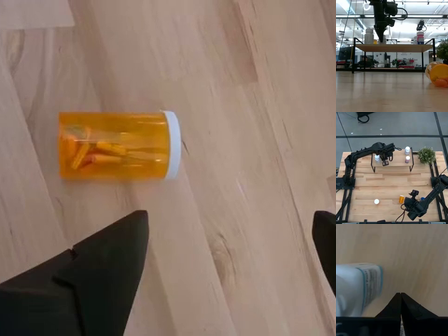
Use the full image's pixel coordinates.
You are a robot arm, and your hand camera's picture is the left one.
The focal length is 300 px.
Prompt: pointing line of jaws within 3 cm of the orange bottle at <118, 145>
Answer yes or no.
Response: no

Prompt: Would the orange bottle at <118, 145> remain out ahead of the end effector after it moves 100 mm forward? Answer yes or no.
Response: no

